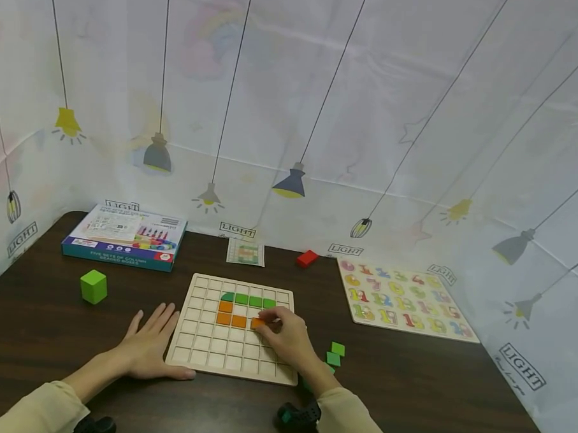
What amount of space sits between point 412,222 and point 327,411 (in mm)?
514

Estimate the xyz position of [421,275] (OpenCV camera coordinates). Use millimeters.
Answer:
(360, 180, 898)

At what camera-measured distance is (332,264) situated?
0.831 metres

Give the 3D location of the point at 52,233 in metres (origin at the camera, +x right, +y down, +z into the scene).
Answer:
(-0.547, 0.044, 0.676)

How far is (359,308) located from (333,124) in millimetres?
442

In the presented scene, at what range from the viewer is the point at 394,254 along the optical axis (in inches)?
33.95

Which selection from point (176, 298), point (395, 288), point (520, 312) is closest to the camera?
point (176, 298)

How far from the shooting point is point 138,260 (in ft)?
2.103

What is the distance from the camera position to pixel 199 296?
623 millimetres

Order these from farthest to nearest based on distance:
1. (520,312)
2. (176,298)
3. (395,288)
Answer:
(395,288) > (520,312) > (176,298)

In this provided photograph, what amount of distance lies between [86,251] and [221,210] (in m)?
0.309

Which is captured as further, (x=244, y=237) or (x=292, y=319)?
(x=244, y=237)

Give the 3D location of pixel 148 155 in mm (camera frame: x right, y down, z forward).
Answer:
(-310, -149, 668)

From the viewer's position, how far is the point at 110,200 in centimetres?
74.9

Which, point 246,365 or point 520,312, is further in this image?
point 520,312

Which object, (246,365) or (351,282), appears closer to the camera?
(246,365)

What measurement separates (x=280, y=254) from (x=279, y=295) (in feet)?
0.513

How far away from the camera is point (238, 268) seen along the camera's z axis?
728 mm

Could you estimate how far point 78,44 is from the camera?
0.521 meters

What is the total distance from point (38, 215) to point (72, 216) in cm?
10.6

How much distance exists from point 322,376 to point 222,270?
33.5 centimetres

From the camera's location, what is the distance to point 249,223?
785 mm

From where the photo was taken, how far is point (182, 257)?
720 millimetres
